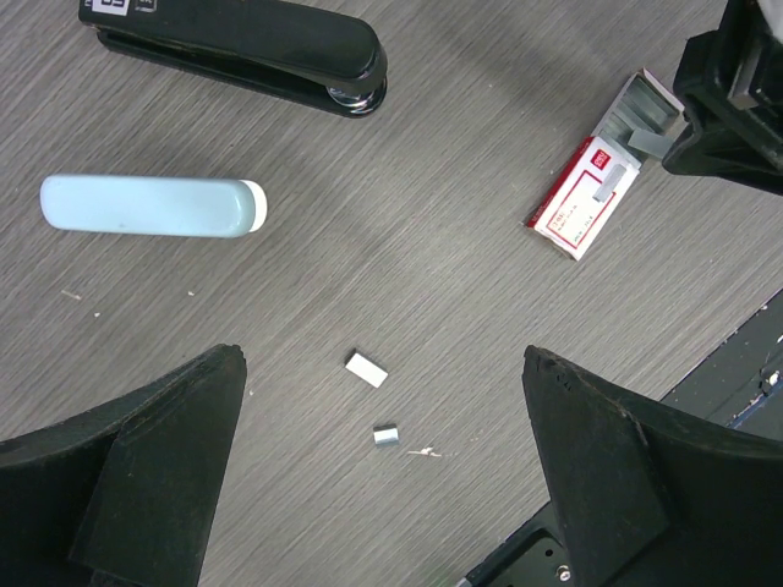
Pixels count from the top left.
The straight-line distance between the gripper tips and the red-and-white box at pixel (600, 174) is 21.8 cm.
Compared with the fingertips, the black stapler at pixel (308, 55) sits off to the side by 3.2 cm to the left.
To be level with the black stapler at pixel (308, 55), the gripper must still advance 13.4 cm.
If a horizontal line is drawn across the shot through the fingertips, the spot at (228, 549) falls below it.
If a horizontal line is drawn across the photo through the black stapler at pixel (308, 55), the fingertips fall below it.
